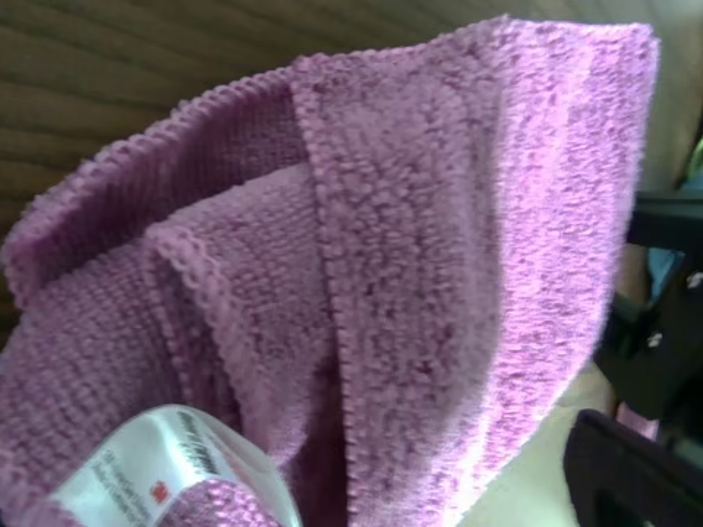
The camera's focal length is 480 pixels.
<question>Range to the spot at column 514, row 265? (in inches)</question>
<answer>About 4.4 in.</answer>
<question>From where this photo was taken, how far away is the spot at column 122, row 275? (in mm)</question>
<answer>73 mm, roughly.</answer>
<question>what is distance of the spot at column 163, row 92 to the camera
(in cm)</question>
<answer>Somewhere near 9.2 cm.</answer>
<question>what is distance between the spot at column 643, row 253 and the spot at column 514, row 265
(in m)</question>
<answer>Just about 0.291 m.</answer>
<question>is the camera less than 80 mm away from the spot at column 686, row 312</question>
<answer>No.</answer>
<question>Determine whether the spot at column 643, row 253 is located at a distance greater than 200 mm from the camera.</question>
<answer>Yes.</answer>
